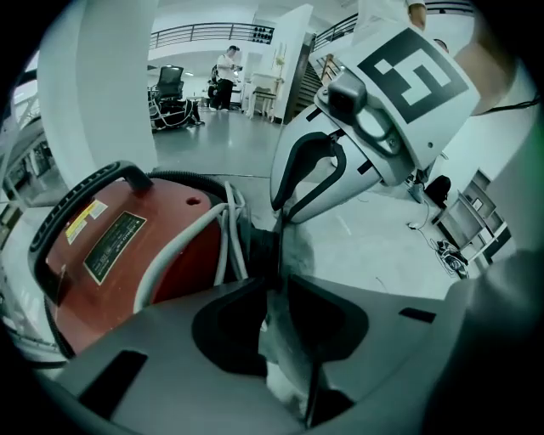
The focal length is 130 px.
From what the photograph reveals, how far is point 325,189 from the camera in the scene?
11.5 cm

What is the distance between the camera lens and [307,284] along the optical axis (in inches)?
3.07

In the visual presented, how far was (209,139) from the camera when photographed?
675 millimetres

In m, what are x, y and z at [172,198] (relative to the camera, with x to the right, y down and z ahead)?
(-0.094, -0.015, 0.101)

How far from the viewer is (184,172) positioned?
10.51 inches

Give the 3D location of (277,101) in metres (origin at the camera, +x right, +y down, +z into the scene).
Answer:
(0.064, -1.752, 1.610)

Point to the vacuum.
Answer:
[111,247]

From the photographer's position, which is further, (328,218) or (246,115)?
(246,115)

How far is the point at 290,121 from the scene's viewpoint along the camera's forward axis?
1.811 m

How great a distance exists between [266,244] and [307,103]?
3.132 meters

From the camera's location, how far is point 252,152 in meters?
0.608

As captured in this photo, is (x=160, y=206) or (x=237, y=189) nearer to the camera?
(x=160, y=206)

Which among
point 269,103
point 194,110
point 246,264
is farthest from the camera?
point 269,103

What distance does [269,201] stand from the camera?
1.199ft

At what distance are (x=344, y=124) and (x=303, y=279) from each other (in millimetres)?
132

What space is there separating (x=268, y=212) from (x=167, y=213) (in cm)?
25.8

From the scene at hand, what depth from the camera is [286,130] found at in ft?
0.392

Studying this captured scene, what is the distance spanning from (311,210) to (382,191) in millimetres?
866
